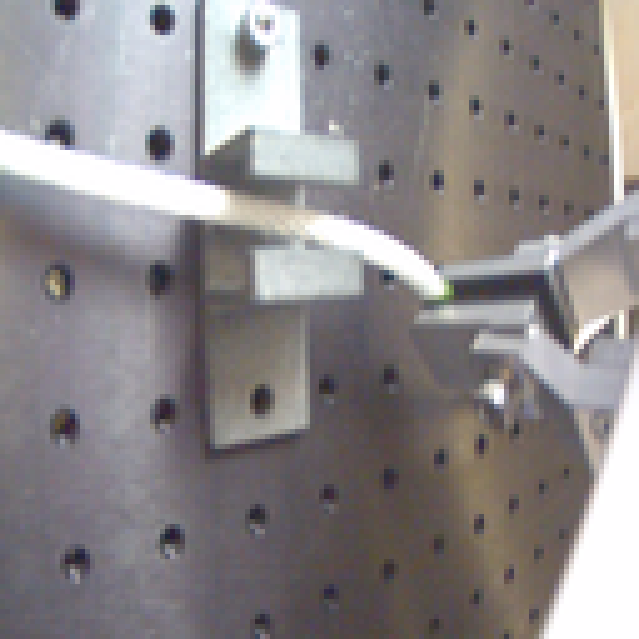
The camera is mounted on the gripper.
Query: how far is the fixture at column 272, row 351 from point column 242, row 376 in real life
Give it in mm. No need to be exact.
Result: The 3D distance between point column 242, row 376 and the fixture at column 272, row 351 comes to 10 mm.
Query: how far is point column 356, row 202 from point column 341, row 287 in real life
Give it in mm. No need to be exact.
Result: The 3D distance between point column 341, row 287 and point column 356, row 202 comes to 47 mm.
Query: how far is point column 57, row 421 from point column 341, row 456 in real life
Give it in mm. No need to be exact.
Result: The 3D distance between point column 341, row 456 and point column 57, row 421 comes to 83 mm.
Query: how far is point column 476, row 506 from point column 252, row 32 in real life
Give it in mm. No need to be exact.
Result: The 3D distance between point column 252, row 32 and point column 476, row 506 comes to 156 mm.
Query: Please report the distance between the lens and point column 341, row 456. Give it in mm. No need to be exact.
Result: From the viewpoint of this photo, point column 341, row 456 is 158 mm away.
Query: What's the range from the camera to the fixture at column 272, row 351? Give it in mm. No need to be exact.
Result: The camera sees the fixture at column 272, row 351 at a depth of 138 mm.
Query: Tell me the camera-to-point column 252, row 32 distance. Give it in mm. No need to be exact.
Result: Point column 252, row 32 appears at a camera distance of 128 mm.
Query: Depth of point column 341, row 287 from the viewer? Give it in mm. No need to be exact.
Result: From where the picture was taken, point column 341, row 287 is about 118 mm away.
